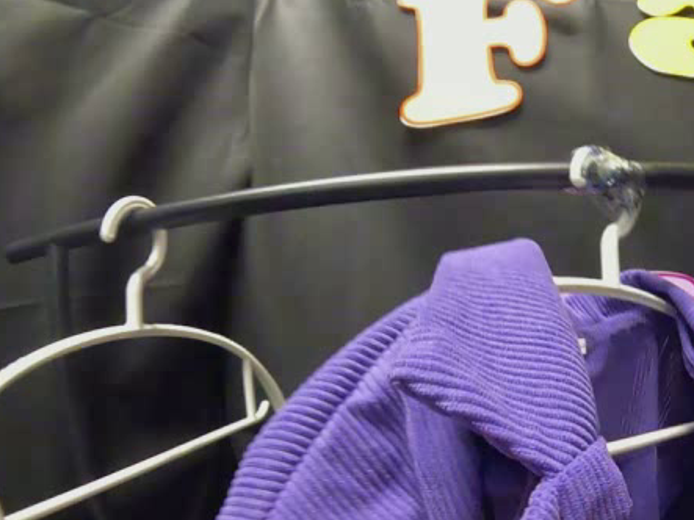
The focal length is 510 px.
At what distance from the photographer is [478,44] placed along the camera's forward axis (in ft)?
2.09

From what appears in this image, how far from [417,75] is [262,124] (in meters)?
0.23

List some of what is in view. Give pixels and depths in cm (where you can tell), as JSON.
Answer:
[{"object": "purple garment", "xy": [408, 459], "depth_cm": 13.0}, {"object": "white hanger", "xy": [611, 278]}, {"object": "black rail", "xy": [408, 184], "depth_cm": 26.3}]

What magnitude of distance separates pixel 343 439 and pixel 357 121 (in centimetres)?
61.7

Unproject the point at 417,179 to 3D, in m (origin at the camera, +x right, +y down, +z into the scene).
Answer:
(0.035, -0.048, 0.262)

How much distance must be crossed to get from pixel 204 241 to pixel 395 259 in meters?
0.24

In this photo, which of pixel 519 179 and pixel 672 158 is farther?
pixel 672 158

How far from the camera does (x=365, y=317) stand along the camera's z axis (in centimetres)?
62.6

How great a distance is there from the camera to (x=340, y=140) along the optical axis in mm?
685

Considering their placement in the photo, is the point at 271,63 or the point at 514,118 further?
the point at 271,63

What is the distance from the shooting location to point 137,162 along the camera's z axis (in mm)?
547

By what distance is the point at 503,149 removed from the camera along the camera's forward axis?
0.60m

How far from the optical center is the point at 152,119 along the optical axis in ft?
1.87

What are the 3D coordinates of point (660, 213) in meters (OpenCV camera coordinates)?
(0.361, -0.076, 0.509)

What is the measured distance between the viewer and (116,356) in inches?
19.66

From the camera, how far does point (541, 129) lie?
1.926ft

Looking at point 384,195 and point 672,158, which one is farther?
point 672,158

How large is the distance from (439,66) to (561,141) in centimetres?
21.6
